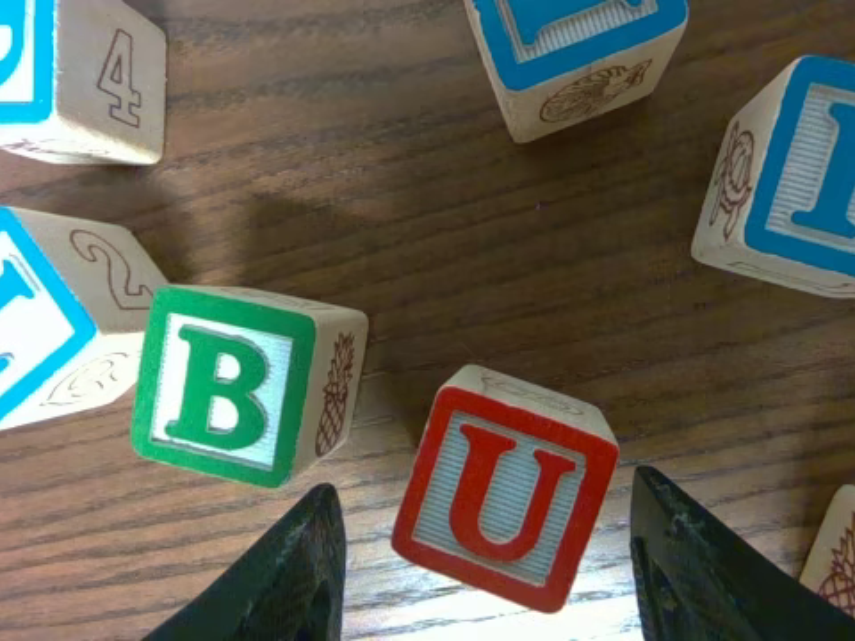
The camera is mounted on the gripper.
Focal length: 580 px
- the cube at (515, 463) vert. offset from the gripper axis, wrist cam: up: 0.013 m
- viewer distance to the cube at (515, 463): 0.090 m
